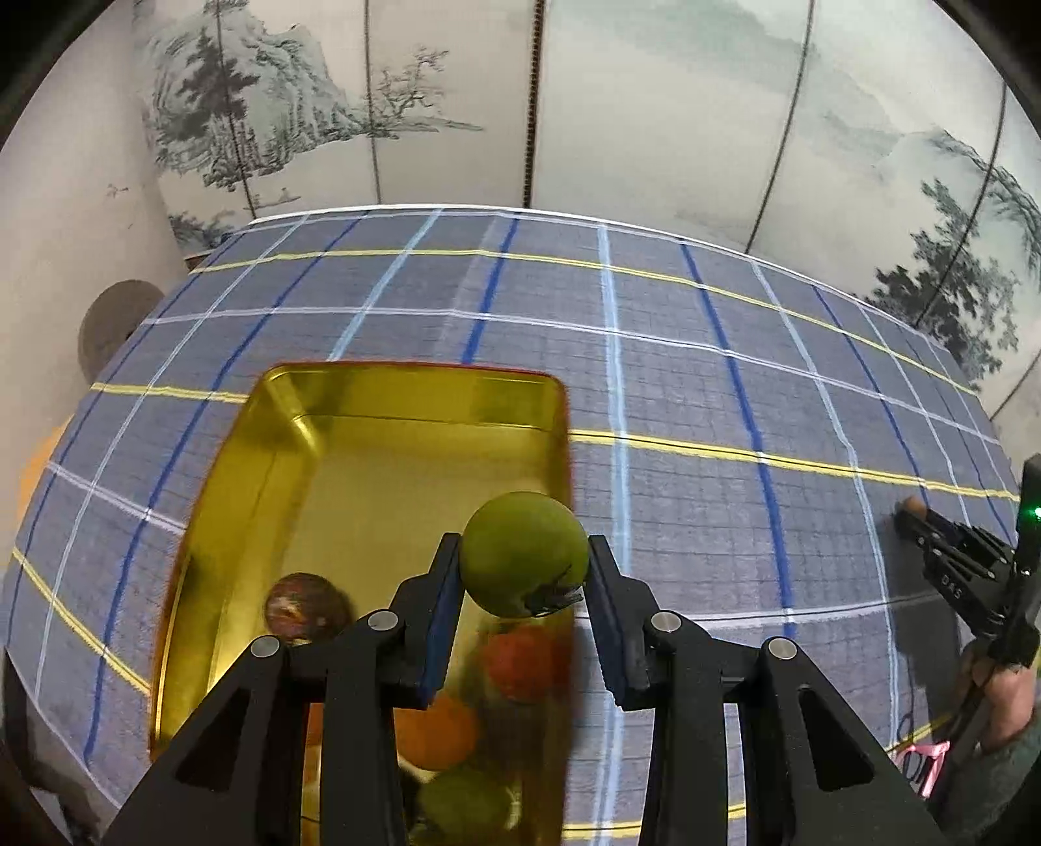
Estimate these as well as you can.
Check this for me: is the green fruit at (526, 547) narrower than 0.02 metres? No.
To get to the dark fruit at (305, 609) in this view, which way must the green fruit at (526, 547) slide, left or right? Left.
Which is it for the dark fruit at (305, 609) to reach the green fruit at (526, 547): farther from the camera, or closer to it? Closer.
